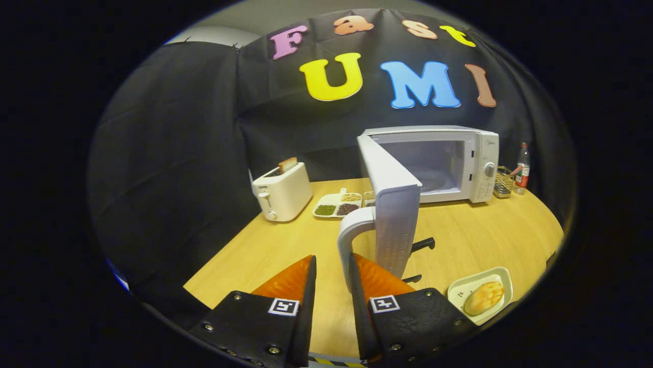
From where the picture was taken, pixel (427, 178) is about 20.3 inches away.
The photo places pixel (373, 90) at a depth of 24.3 inches.
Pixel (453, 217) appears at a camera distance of 13.6 inches.
